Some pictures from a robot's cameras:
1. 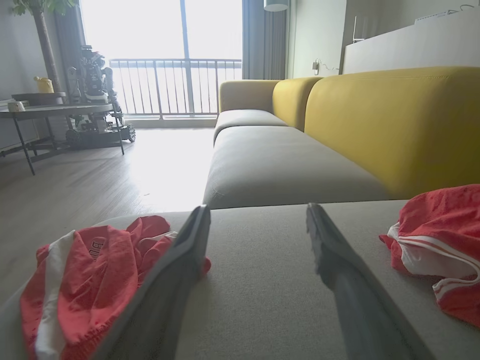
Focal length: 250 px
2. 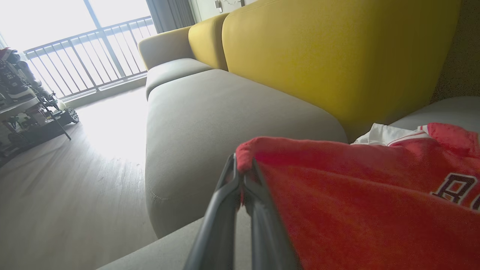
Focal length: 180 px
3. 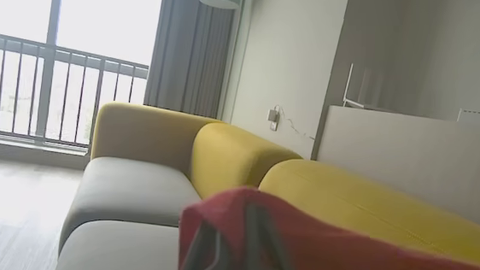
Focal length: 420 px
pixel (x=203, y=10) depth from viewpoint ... 3.33 m
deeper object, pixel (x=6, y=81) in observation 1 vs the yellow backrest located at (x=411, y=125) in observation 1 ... pixel (x=6, y=81) in observation 1
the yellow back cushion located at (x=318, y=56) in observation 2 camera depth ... 0.56 m
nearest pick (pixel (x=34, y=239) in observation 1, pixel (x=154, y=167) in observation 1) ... pixel (x=34, y=239) in observation 1
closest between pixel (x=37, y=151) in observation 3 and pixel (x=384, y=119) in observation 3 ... pixel (x=384, y=119) in observation 3
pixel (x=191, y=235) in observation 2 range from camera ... 0.28 m
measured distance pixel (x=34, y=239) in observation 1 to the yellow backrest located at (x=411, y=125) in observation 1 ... 1.54 m
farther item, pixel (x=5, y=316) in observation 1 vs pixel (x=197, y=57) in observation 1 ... pixel (x=197, y=57) in observation 1
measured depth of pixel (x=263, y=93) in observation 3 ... 2.47 m
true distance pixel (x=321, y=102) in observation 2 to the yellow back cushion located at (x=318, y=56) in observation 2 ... 0.15 m
